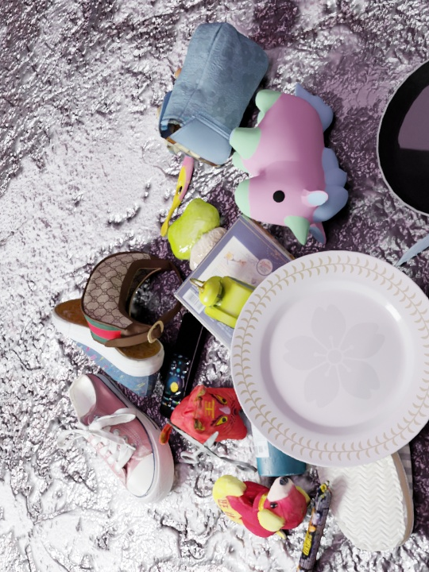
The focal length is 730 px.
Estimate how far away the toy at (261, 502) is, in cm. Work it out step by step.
Opposite edges: (212, 497), (309, 500)
Actual size across the line of sight: about 11.8 cm
Apparent size = sqrt((309 - 212)^2 + (500 - 497)^2) = 97 px
Depth = focal length * actual size / apparent size = 730 * 11.8 / 97 = 88.8 cm
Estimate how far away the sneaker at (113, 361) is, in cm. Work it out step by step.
Opposite edges: (52, 316), (158, 373)
Actual size across the line of sight: about 18.1 cm
Apparent size = sqrt((158 - 52)^2 + (373 - 316)^2) = 120 px
Depth = focal length * actual size / apparent size = 730 * 18.1 / 120 = 110.1 cm
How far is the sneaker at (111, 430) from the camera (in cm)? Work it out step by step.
Opposite edges: (69, 394), (174, 481)
Actual size across the line of sight: about 19.3 cm
Apparent size = sqrt((174 - 69)^2 + (481 - 394)^2) = 136 px
Depth = focal length * actual size / apparent size = 730 * 19.3 / 136 = 103.6 cm
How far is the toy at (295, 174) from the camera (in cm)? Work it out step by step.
Opposite edges: (299, 84), (299, 242)
Actual size across the line of sight: about 20.5 cm
Apparent size = 242 - 84 = 158 px
Depth = focal length * actual size / apparent size = 730 * 20.5 / 158 = 94.7 cm
